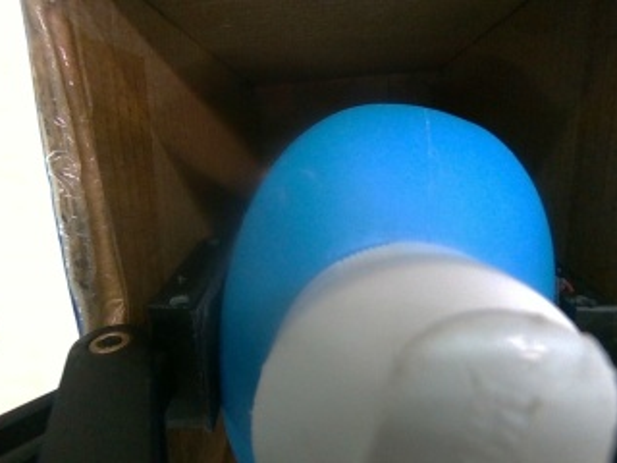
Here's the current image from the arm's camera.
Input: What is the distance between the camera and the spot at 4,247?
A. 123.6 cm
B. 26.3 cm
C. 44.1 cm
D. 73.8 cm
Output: B
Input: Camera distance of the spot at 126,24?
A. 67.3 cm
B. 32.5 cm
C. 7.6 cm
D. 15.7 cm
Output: C
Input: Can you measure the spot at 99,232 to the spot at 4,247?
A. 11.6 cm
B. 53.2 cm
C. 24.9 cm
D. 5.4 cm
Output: C
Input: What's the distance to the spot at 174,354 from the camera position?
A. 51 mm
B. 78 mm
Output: B
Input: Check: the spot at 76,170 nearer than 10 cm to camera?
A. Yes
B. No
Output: A
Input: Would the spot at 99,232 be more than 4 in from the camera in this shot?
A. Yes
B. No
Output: B
